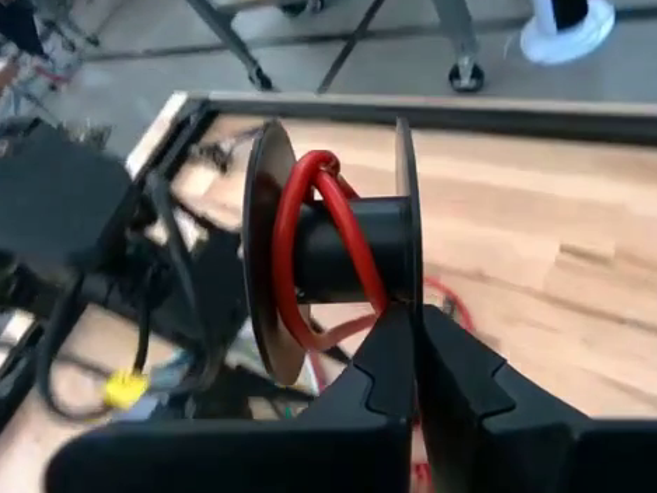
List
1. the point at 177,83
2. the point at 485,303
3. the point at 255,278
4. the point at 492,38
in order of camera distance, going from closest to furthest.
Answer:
the point at 255,278
the point at 485,303
the point at 492,38
the point at 177,83

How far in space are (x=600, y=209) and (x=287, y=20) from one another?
2561 mm

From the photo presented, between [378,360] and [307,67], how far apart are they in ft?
7.486

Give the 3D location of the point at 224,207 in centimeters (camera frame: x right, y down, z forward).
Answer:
(-13.4, -5.1, 61.4)

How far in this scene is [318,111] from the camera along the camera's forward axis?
58.3 cm

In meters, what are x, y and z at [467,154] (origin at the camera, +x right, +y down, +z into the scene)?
(0.136, -0.090, 0.431)

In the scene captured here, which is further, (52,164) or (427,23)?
(427,23)

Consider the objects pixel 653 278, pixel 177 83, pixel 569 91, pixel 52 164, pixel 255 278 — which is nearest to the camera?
pixel 255 278

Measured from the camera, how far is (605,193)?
0.336 m

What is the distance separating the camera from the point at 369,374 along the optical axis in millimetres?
68

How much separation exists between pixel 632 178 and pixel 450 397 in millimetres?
346

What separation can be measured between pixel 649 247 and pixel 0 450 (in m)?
0.765

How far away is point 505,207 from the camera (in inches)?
14.99

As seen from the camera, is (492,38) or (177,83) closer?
(492,38)

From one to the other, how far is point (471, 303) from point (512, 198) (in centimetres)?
10.2

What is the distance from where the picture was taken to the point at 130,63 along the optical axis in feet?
11.377

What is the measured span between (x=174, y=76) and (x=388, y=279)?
124.97 inches

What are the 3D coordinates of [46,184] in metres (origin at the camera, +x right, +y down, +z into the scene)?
(-0.132, -0.029, 0.226)

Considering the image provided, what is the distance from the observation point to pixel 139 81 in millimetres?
3196

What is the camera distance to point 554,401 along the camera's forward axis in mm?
59

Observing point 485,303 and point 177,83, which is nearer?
point 485,303

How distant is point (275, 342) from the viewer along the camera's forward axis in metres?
0.115

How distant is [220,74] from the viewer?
8.566 feet
